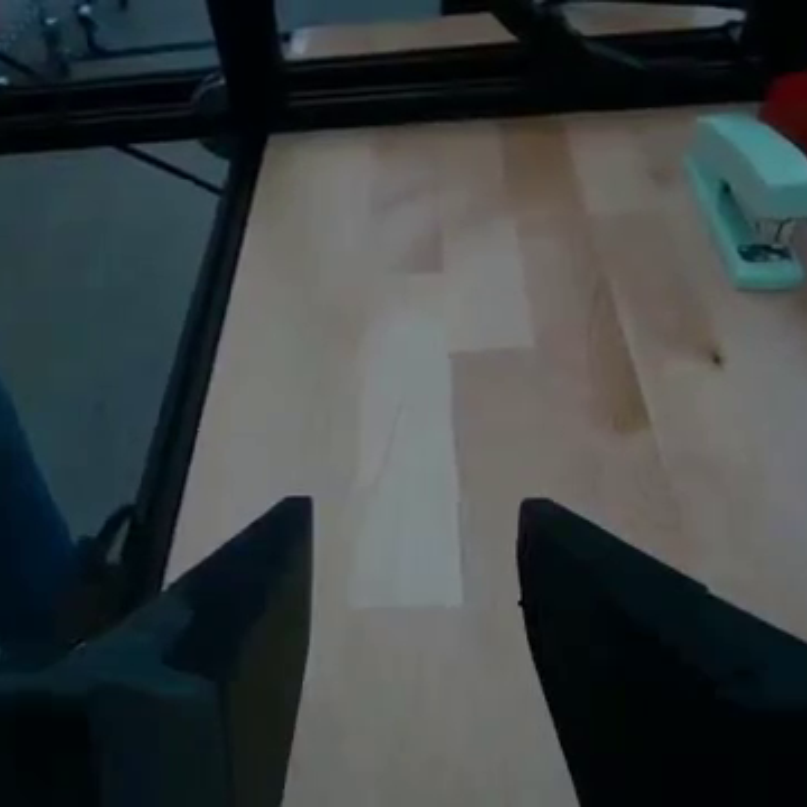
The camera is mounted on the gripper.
I want to point straight at the mint stapler. In my camera view, up or down? -> Up
How far must the end effector move forward until its tips are level with the mint stapler? Use inches. Roughly is fine. -> 11 inches
gripper to the mint stapler: go left or go right? -> Right
